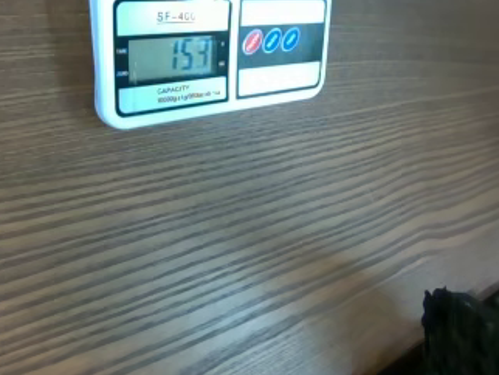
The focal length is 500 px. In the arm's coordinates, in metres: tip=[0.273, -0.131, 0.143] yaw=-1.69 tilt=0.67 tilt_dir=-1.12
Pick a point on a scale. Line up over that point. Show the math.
Scale: pixel (211, 17)
Going straight down, the gripper lands at: (5, 175)
Gap right in the image: about 0.098 m
Gap up in the image: about 0.074 m
Image right, in the arm's axes = (cos(yaw), sin(yaw)) = (cos(-1.69), sin(-1.69)) = (-0.119, -0.993)
Image up, in the arm's axes = (-sin(yaw), cos(yaw)) = (0.993, -0.119)
Move = gap right * image right + gap up * image up = 0.098 * (-0.119, -0.993) + 0.074 * (0.993, -0.119) = (0.062, -0.106) m
Target = tip + move = (0.273, -0.131) + (0.062, -0.106) = (0.335, -0.237) m
Distance to move = sqrt(0.062^2 + (-0.106)^2) = 0.123 m
Already lined up (within 0.02 m)? 0.123 >= 0.02, so no
